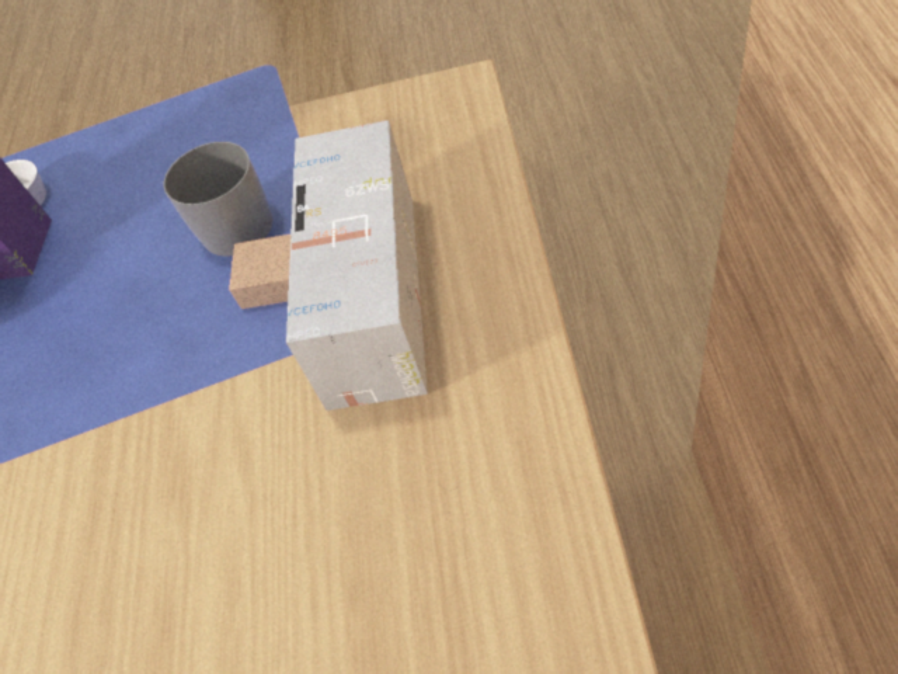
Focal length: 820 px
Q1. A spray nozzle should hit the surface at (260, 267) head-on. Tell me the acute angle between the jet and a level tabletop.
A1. Approximately 90 degrees

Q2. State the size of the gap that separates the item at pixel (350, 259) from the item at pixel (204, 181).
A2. Approximately 4.6 centimeters

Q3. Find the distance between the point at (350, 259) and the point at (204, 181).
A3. Approximately 23.0 centimeters

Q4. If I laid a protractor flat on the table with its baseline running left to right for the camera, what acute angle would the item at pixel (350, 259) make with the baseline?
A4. Approximately 85 degrees

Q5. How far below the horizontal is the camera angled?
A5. Approximately 53 degrees

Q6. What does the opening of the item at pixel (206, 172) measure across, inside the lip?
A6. Approximately 7.1 centimeters

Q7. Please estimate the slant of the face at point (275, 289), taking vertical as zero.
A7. Approximately 0 degrees

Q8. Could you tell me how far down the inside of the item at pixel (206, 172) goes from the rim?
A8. Approximately 6.2 centimeters

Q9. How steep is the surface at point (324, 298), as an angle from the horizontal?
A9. Approximately 0 degrees

